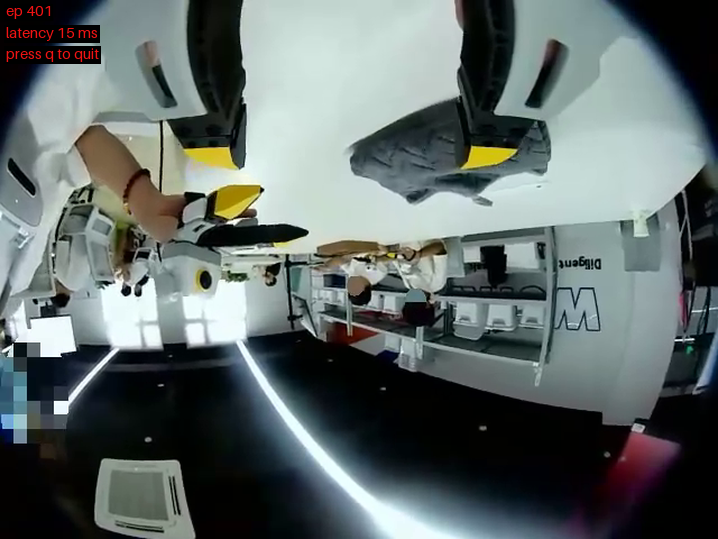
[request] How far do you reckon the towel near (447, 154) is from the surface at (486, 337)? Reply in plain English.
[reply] roughly 2903 mm
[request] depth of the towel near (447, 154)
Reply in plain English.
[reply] 219 mm from the camera.
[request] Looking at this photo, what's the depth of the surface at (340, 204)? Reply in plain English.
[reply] Its depth is about 605 mm.
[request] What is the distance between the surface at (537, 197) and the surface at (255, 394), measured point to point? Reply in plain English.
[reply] roughly 4148 mm
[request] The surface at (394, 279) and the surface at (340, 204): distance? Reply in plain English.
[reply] I'd say 3047 mm.
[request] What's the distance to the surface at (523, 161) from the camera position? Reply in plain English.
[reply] Roughly 200 mm from the viewpoint.
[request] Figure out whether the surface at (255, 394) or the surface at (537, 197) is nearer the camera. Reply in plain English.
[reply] The surface at (537, 197).
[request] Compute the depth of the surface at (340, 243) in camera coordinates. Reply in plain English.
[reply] The depth is 1351 mm.
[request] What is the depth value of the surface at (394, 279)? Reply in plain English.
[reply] Roughly 3570 mm.
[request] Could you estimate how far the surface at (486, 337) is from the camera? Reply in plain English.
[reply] About 2511 mm from the camera.
